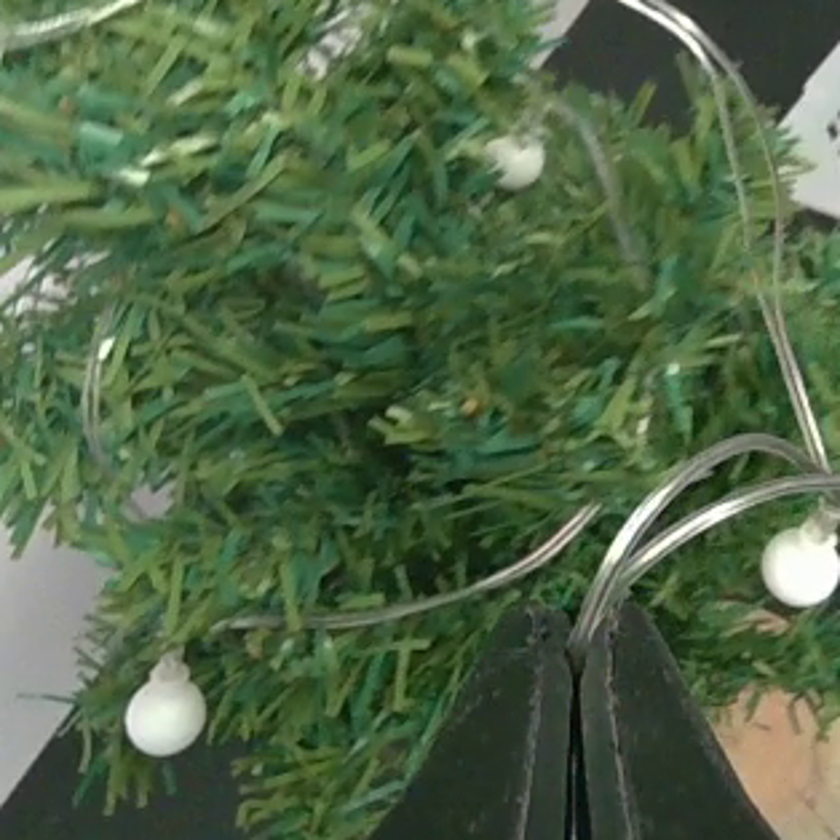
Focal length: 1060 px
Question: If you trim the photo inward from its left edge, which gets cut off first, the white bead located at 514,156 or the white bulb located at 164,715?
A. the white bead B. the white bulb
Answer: B

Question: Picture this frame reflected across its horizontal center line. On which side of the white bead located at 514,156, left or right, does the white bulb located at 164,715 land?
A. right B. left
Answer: B

